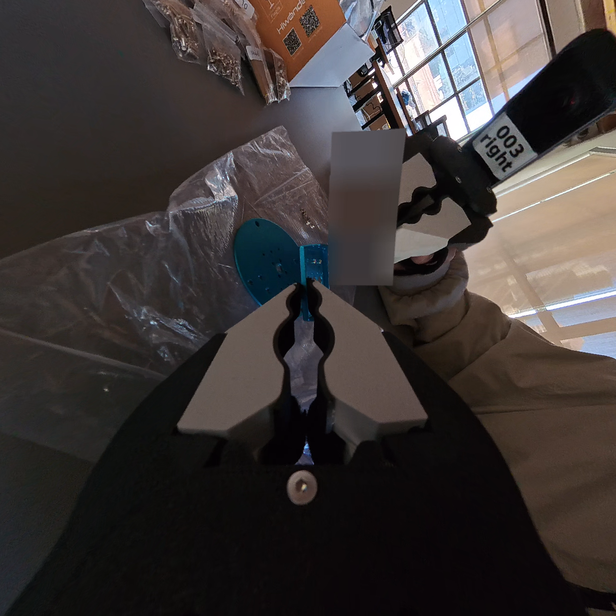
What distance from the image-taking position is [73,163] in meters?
0.107

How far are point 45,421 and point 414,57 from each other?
22.395 ft

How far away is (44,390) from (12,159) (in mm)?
84

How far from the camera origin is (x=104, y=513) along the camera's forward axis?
49mm

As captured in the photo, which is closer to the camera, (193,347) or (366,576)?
(366,576)

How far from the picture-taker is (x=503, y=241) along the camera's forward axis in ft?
10.919

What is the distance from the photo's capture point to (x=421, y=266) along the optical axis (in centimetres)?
20.5

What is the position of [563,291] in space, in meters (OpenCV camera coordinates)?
(2.217, -0.144, 2.245)

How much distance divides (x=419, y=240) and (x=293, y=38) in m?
0.291

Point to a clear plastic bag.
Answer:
[233, 200]

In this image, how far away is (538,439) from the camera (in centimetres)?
31.1

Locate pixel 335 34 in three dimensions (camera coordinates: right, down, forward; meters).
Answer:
(0.029, -0.286, 0.270)

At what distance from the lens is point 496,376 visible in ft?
1.251

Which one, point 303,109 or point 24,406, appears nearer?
point 24,406

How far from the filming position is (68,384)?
8.1 centimetres

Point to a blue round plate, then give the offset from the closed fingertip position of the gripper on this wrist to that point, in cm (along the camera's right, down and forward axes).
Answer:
[263, 256], offset (-3.2, -2.2, 3.1)

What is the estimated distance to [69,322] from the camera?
0.265 feet

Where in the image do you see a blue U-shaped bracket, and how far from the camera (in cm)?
[313,263], 14.8 cm

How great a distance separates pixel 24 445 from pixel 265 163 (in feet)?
0.744

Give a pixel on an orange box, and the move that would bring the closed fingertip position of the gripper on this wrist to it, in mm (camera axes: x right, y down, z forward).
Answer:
(300, 30), offset (-8, -278, 119)

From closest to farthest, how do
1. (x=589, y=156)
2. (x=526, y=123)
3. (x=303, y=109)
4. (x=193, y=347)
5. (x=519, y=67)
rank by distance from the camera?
(x=193, y=347) < (x=526, y=123) < (x=303, y=109) < (x=589, y=156) < (x=519, y=67)
